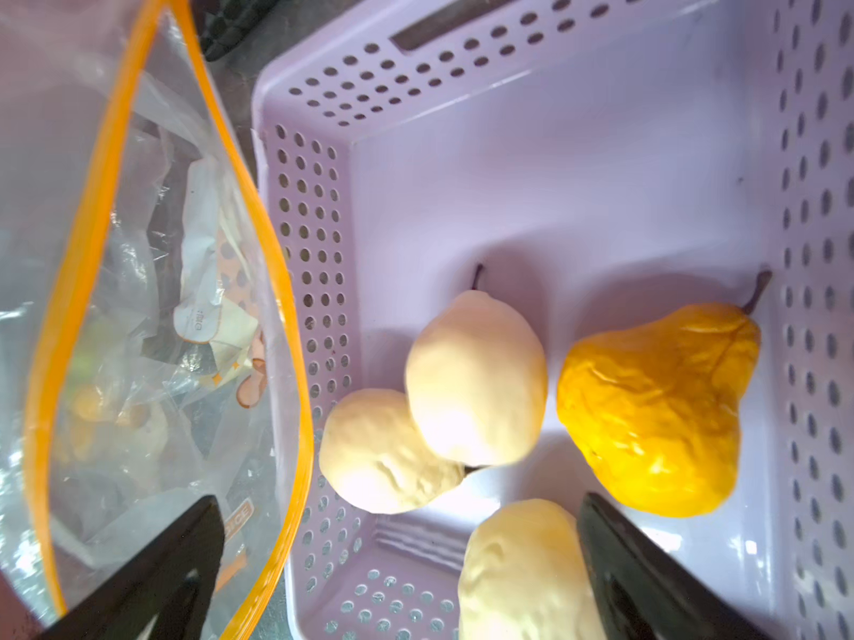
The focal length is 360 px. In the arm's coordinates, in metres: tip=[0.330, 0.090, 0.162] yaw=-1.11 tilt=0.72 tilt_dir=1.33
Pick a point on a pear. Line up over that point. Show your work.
Pear: pixel (654, 383)
Where the gripper would land: (505, 426)
Error right in the image ~ 0.058 m
Error up in the image ~ 0.024 m
Image right, in the arm's axes = (cos(yaw), sin(yaw)) = (cos(-1.11), sin(-1.11)) = (0.445, -0.896)
Image up, in the arm's axes = (-sin(yaw), cos(yaw)) = (0.896, 0.445)
Move = error right * image right + error up * image up = 0.058 * (0.445, -0.896) + 0.024 * (0.896, 0.445) = (0.047, -0.041) m
Target = tip + move = (0.330, 0.090) + (0.047, -0.041) = (0.377, 0.049) m
Distance to move = sqrt(0.047**2 + (-0.041)**2) = 0.062 m
Lined up before the move (within 0.02 m)? 0.062 >= 0.02, so no
